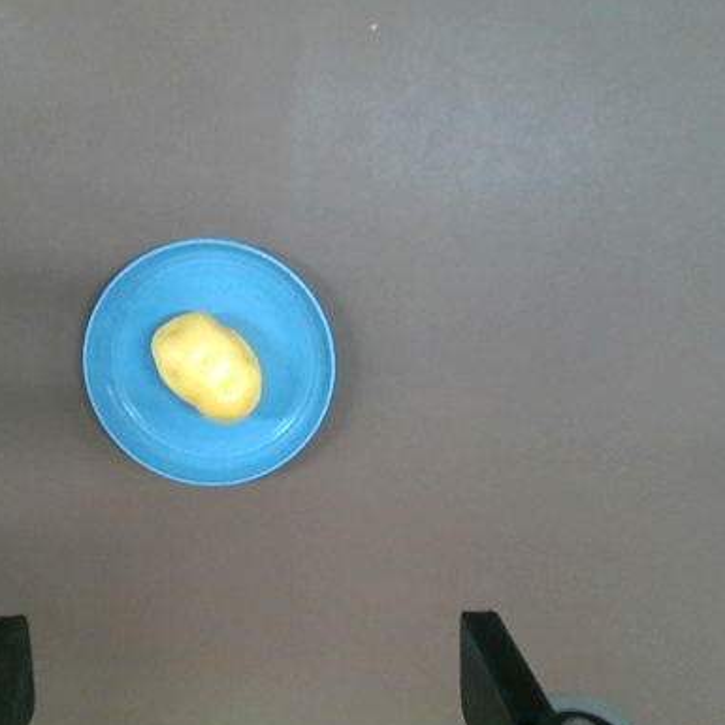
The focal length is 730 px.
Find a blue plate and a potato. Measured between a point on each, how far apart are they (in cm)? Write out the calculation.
Blue plate: pixel (287, 402), depth: about 58.2 cm
Potato: pixel (206, 364), depth: about 53.5 cm
Gap across the image: about 6.6 cm
Depth gap = 58.2 - 53.5 = 4.7 cm
Straight-line distance = sqrt(gap across the image^2 + depth gap^2) = sqrt(6.6^2 + 4.7^2) = 8.1 cm
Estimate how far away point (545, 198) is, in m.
0.55
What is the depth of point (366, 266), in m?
0.57
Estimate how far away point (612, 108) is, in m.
0.54
